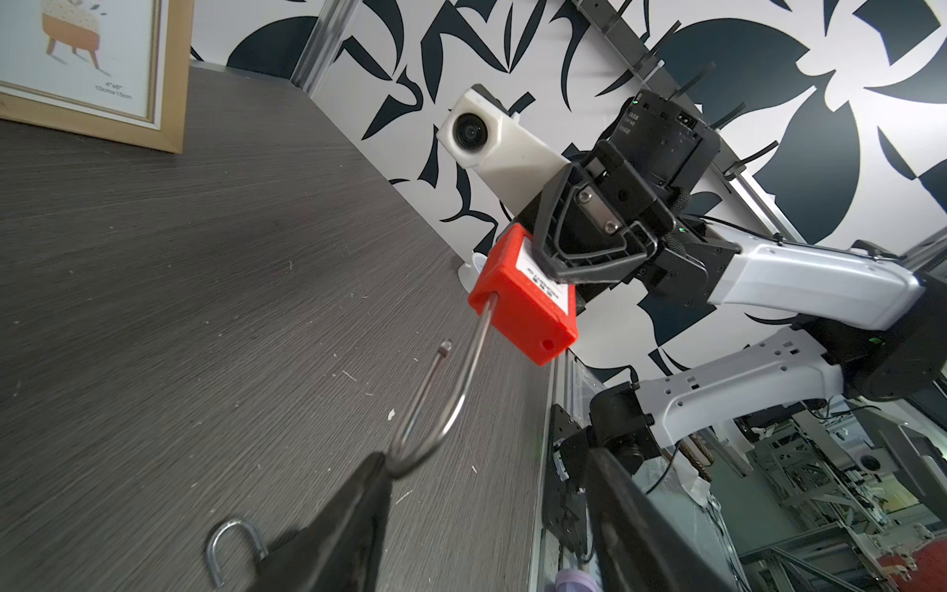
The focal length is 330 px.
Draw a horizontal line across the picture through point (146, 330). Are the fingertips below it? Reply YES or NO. YES
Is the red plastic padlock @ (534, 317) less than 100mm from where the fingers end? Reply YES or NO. YES
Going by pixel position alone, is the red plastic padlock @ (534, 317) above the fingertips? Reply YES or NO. YES
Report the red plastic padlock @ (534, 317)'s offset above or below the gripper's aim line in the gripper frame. up by 25mm
